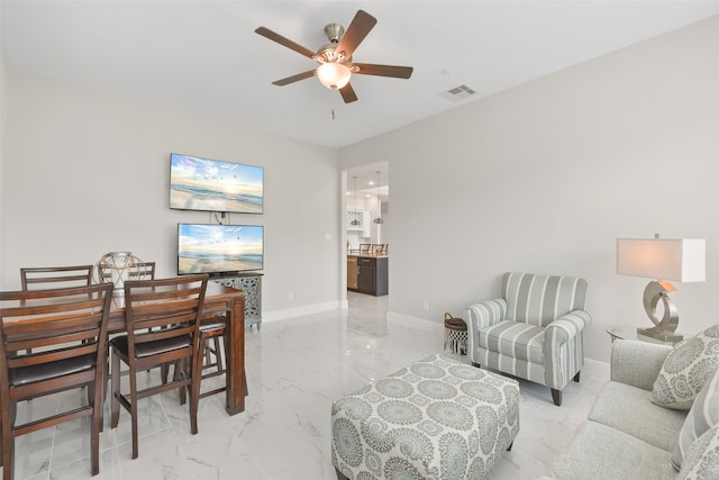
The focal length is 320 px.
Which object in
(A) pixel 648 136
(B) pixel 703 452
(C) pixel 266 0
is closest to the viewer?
(B) pixel 703 452

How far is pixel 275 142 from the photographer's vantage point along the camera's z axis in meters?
4.92

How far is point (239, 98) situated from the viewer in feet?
12.0

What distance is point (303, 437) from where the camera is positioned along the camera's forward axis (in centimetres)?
203

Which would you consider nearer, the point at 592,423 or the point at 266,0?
the point at 592,423

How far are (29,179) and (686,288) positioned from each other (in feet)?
19.5

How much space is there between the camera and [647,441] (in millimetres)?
1287

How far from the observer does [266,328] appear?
4449mm

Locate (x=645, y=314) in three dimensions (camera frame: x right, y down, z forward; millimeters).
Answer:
(2380, 617, 2627)

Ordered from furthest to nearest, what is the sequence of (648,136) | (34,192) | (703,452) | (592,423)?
(34,192), (648,136), (592,423), (703,452)

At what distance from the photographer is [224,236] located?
167 inches

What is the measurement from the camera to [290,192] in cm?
509

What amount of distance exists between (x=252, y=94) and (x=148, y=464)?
11.2 feet

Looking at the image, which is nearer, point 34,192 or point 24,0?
point 24,0

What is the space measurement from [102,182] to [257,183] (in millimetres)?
1753

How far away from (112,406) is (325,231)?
3822mm

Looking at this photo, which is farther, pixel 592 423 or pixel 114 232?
pixel 114 232

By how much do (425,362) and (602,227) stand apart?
213 cm

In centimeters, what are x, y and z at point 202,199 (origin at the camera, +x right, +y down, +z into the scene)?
(-204, -53, 410)

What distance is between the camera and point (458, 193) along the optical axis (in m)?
3.93

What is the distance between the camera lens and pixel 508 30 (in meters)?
2.45

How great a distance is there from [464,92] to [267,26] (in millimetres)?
2172

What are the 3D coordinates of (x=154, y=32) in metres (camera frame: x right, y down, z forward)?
(-1.60, -1.62, 2.46)
